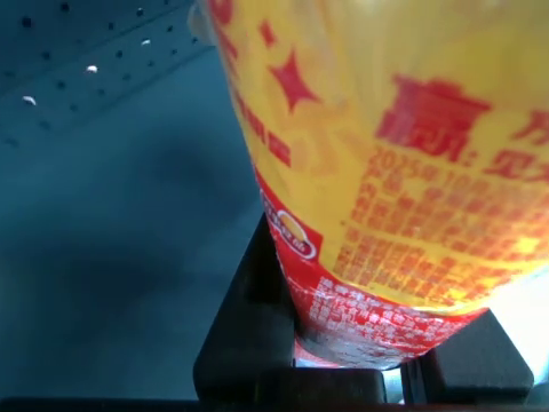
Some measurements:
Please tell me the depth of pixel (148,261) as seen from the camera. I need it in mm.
roughly 263 millimetres

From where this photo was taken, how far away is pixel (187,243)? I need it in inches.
roughly 11 inches

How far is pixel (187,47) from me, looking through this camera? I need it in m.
roughly 0.35 metres

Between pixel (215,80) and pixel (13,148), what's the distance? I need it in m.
roughly 0.17 metres

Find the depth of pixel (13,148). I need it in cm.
roughly 29 centimetres

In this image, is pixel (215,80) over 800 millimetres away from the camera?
no

